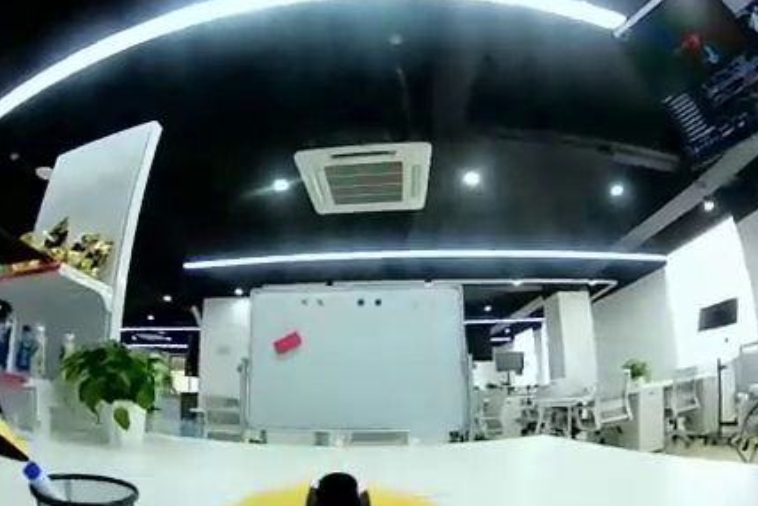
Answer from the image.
Query: The whiteboard at (379,363) less wide than 0.3 meters?
Result: No.
Query: Need the whiteboard at (379,363)'s length. (in m)
Result: 0.90 meters.
